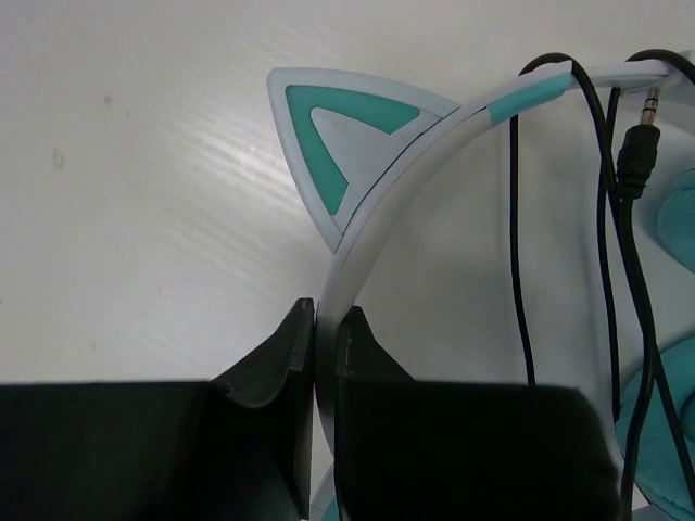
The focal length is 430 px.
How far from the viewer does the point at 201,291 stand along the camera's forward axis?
0.605 ft

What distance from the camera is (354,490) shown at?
2.9cm

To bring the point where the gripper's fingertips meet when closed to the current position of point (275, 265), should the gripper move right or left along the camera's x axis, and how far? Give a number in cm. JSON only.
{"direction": "left", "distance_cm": 2.4}

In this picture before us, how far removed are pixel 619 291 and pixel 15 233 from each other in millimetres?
258

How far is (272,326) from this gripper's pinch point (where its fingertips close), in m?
0.046

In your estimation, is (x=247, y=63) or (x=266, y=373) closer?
(x=266, y=373)

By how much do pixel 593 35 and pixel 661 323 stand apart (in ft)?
0.391

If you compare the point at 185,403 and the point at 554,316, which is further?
the point at 554,316

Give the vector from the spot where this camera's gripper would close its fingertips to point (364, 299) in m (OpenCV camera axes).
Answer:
(0.013, -0.002, 0.032)

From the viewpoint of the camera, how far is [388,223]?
0.122 meters

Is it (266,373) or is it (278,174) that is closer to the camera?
(266,373)

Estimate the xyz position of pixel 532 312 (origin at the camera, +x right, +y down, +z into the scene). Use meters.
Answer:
(0.078, 0.020, 0.179)

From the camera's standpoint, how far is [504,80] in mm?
163

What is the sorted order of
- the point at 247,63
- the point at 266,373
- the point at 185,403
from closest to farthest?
the point at 185,403
the point at 266,373
the point at 247,63

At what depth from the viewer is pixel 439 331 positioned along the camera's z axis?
0.183 metres

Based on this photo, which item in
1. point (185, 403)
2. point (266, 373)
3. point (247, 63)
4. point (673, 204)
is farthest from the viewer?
point (247, 63)

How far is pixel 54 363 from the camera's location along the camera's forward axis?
194 millimetres

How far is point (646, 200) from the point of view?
0.167 metres

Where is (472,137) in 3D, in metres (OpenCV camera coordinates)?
(0.034, -0.035, 0.116)

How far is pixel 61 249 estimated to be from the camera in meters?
0.184

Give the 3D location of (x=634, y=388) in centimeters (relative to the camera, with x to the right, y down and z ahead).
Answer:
(11.8, 5.1, 17.4)

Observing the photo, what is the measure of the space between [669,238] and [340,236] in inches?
4.72

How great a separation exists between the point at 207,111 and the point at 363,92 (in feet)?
0.272

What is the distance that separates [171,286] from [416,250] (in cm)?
10.7

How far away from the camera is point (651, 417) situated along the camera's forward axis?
0.515 ft

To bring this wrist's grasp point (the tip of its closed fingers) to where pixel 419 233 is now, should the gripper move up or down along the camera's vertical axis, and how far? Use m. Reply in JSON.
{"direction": "up", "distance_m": 0.029}

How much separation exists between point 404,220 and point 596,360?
4.05 inches
